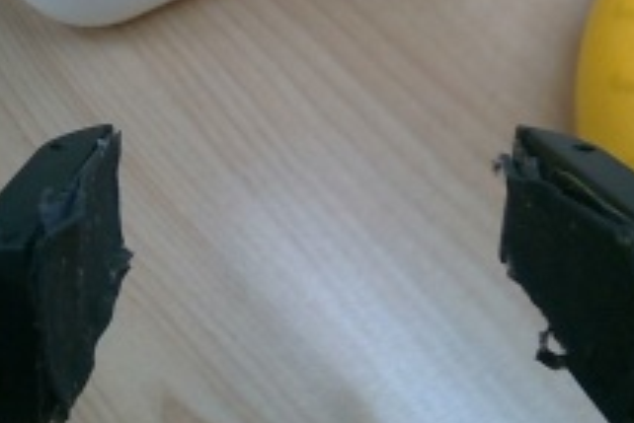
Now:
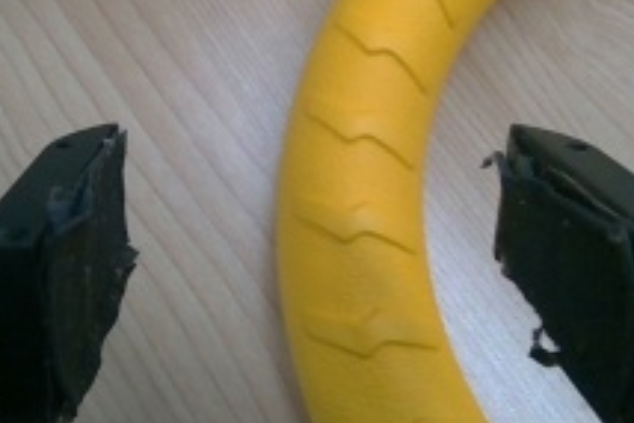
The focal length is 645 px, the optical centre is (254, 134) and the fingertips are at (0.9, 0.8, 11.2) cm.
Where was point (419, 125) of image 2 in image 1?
out of view
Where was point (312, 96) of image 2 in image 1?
[620, 70]
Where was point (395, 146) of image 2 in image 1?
out of view
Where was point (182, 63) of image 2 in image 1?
[436, 78]
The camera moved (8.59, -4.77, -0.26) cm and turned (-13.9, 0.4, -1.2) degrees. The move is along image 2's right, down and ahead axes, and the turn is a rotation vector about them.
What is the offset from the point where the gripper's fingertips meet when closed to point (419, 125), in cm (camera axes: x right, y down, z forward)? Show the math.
In image 1: out of view, so can't triangulate
Depth ≈ 17.0 cm
Right of the camera = (x − centre x) × depth / focal length = (419 − 254) × 17.0 / 645 = 4.3 cm
Down from the camera = (y − centre y) × depth / focal length = (125 − 134) × 17.0 / 645 = -0.2 cm
Offset = (right, down, depth) − fingertips = (4.3, -0.2, 17.0) − (0.9, 0.8, 11.2) = (3.4, -1.0, 5.8) cm
Would closing now pinch that exact spot? no
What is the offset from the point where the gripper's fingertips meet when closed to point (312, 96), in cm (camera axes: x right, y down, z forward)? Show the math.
In image 1: (620, 70)
Lens distortion: small
Corrected for the turn = (620, 70) rotated by (13.9, -0.4, 1.2) degrees = (637, -86)
Disparity in x = 637 − 312 = 325 px
Pixels from centre = 637 − 254 = 383 px
Depth = (focal length × move right − pixels from centre × move ahead) / disparity = (645 × 8.59 − 383 × (-0.26)) / 325 = (5540.55 − (-99.58)) / 325 = 5640.13 / 325 = 17.4 cm
Right of the camera = (x − centre x) × depth / focal length = (312 − 254) × 17.4 / 645 = 1.6 cm
Down from the camera = (y − centre y) × depth / focal length = (96 − 134) × 17.4 / 645 = -1.0 cm
Offset = (right, down, depth) − fingertips = (1.6, -1.0, 17.4) − (0.9, 0.8, 11.2) = (0.7, -1.8, 6.2) cm
Would closing now pinch that exact spot? no
